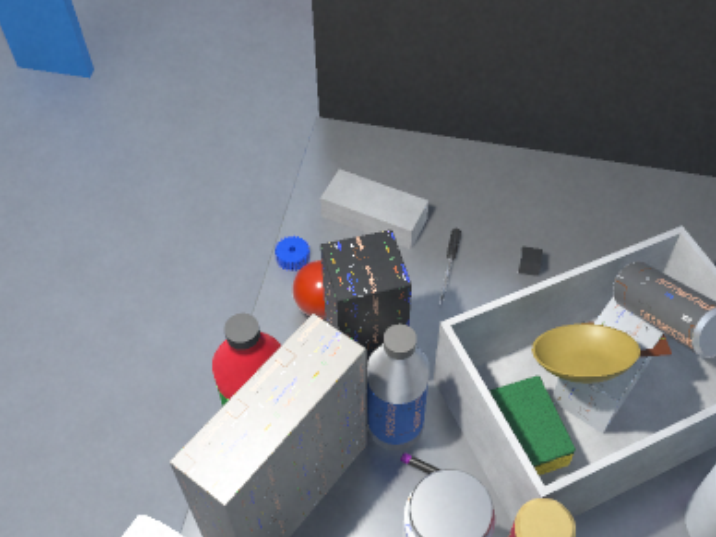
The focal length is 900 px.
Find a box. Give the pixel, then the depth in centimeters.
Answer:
(277, 447), 73.8 centimeters

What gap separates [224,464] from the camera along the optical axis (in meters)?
0.729

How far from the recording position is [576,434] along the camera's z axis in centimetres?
95.2

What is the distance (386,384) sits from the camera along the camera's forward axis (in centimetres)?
84.4

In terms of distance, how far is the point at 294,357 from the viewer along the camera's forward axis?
784 millimetres

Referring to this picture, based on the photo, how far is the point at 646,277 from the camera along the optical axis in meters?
0.900

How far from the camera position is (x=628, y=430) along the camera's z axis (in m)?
0.953

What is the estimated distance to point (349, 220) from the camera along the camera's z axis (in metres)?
1.109

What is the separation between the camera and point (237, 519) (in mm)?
748
